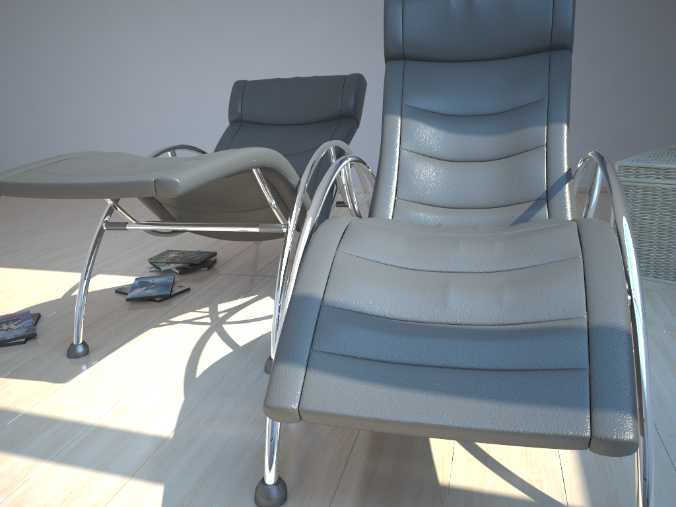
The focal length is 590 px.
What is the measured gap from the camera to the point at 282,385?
42.0 inches

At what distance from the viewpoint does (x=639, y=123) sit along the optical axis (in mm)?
4376

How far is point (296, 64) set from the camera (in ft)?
16.1

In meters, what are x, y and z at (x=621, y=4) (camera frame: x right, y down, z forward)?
(2.03, -1.78, 4.19)

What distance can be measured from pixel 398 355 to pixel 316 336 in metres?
0.17

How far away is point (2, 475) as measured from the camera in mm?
1449

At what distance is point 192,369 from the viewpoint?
1.96 meters

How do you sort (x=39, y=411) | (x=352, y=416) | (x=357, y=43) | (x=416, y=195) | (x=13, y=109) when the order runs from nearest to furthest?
(x=352, y=416), (x=39, y=411), (x=416, y=195), (x=357, y=43), (x=13, y=109)

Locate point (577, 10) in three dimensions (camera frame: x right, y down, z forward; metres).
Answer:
(1.75, -1.77, 4.27)

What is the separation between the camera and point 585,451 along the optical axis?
1.42m

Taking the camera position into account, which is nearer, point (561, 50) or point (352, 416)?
point (352, 416)

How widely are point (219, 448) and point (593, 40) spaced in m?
4.10

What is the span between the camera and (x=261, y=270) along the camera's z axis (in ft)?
9.88

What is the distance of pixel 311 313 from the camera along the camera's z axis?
1.20 m

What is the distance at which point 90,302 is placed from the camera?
2.66 m

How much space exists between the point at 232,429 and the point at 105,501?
0.37 meters

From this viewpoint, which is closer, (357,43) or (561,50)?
(561,50)

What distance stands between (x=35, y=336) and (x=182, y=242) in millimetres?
1462

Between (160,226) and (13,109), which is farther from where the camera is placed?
(13,109)

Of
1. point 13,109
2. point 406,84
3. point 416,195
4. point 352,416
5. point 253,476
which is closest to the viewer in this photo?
point 352,416

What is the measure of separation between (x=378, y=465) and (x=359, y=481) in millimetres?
76

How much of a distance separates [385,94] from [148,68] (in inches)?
143

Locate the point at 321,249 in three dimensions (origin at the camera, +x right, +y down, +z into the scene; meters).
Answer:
(-0.04, -0.01, 1.37)
